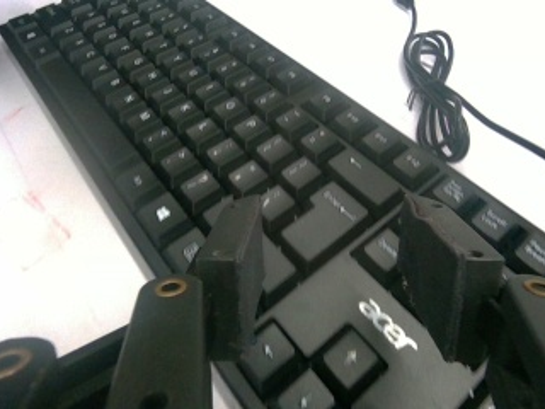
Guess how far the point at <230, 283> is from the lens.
The point at <230, 283> sits about 3 inches away.
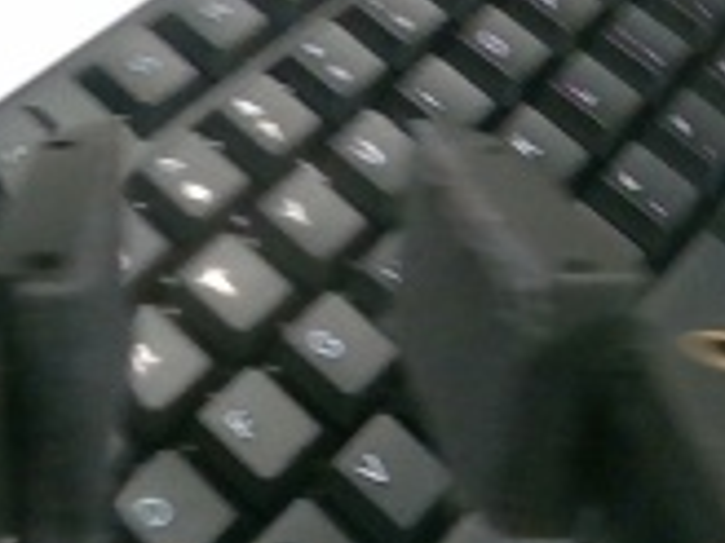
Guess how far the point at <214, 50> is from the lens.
The point at <214, 50> sits about 7 inches away.
